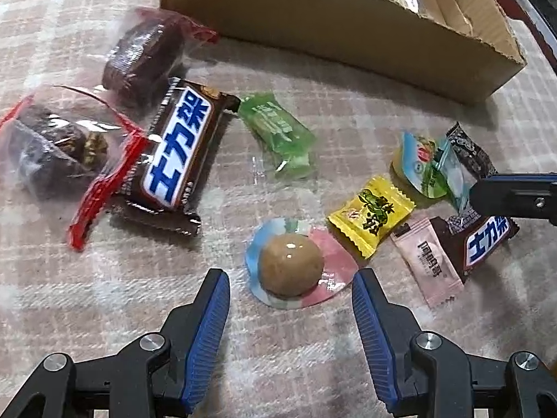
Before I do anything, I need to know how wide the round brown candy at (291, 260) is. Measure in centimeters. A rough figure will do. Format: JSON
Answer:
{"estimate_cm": 3}
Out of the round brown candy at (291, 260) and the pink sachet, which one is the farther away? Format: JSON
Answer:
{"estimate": "pink sachet"}
